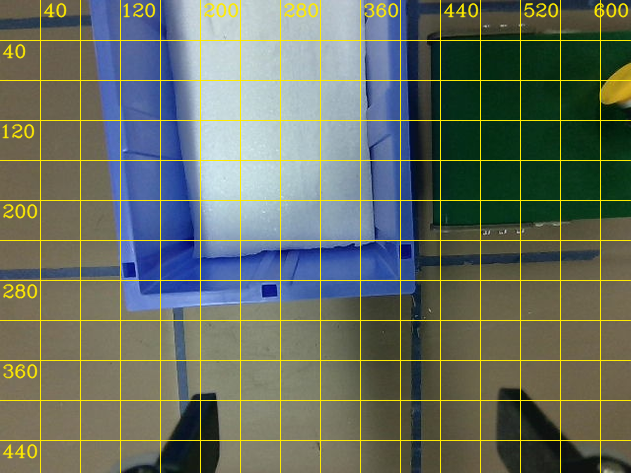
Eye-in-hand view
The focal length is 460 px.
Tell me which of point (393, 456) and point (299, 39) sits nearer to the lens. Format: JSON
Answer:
{"result": "point (299, 39)"}
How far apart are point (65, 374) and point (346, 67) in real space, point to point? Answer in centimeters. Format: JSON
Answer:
{"result_cm": 41}
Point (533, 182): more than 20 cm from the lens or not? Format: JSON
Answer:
{"result": true}
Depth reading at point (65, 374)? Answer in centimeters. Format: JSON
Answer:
{"result_cm": 47}
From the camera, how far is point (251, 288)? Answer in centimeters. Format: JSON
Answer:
{"result_cm": 32}
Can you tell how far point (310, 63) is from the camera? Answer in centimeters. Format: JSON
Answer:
{"result_cm": 40}
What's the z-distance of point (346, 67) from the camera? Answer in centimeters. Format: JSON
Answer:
{"result_cm": 40}
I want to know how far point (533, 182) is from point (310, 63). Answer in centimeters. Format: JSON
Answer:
{"result_cm": 21}
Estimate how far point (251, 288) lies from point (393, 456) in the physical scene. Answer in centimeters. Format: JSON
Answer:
{"result_cm": 29}
